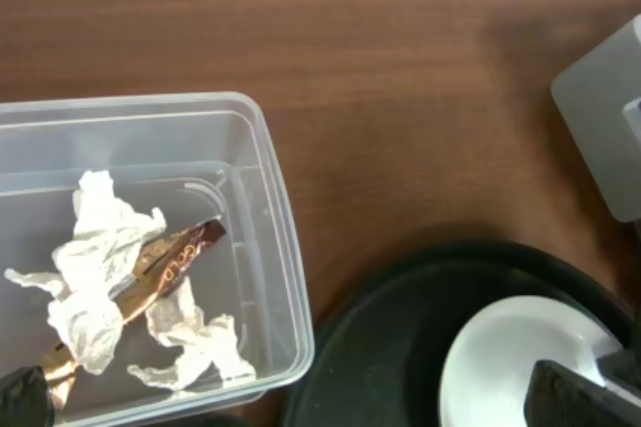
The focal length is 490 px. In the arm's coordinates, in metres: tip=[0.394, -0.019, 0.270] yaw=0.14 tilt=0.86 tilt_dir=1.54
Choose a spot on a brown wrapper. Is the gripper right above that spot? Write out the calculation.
Brown wrapper: pixel (171, 258)
Going straight down, the gripper lands at: (216, 409)
Offset right in the image ~ -0.039 m
Offset up in the image ~ 0.099 m
Image right, in the arm's axes = (cos(yaw), sin(yaw)) = (cos(0.14), sin(0.14)) = (0.990, 0.140)
Image up, in the arm's axes = (-sin(yaw), cos(yaw)) = (-0.140, 0.990)
Move = offset right * image right + offset up * image up = -0.039 * (0.990, 0.140) + 0.099 * (-0.140, 0.990) = (-0.052, 0.093) m
Goal = tip + move = (0.394, -0.019) + (-0.052, 0.093) = (0.342, 0.074) m
Length of the move = sqrt((-0.052)**2 + 0.093**2) = 0.107 m
Lined up (within 0.02 m)? 0.107 >= 0.02, so no
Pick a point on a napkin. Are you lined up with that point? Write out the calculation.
Napkin: pixel (103, 283)
Going straight down, the gripper lands at: (216, 409)
Offset right in the image ~ -0.080 m
Offset up in the image ~ 0.076 m
Image right, in the arm's axes = (cos(yaw), sin(yaw)) = (cos(0.14), sin(0.14)) = (0.990, 0.140)
Image up, in the arm's axes = (-sin(yaw), cos(yaw)) = (-0.140, 0.990)
Move = offset right * image right + offset up * image up = -0.080 * (0.990, 0.140) + 0.076 * (-0.140, 0.990) = (-0.090, 0.064) m
Goal = tip + move = (0.394, -0.019) + (-0.090, 0.064) = (0.304, 0.045) m
Length of the move = sqrt((-0.090)**2 + 0.064**2) = 0.110 m
Lined up (within 0.02 m)? 0.110 >= 0.02, so no
